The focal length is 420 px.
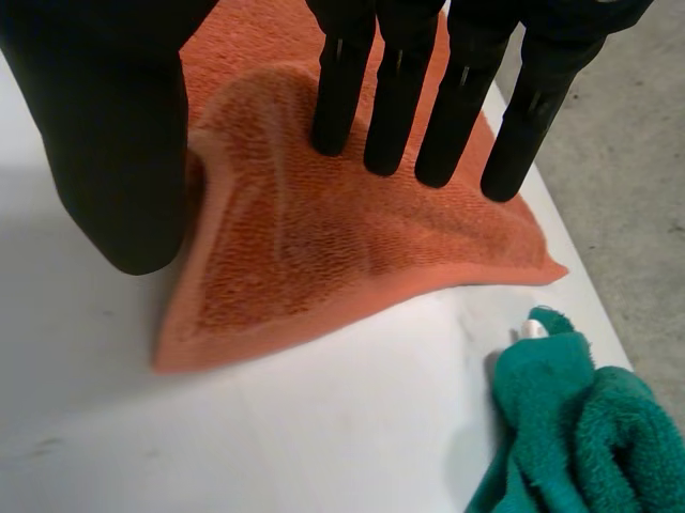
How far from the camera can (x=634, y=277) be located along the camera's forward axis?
0.505 metres

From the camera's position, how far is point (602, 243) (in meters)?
0.517

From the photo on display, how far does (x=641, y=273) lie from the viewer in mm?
500

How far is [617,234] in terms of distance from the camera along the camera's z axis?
0.508 meters

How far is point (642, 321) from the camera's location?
50.8cm

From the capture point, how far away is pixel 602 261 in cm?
51.9
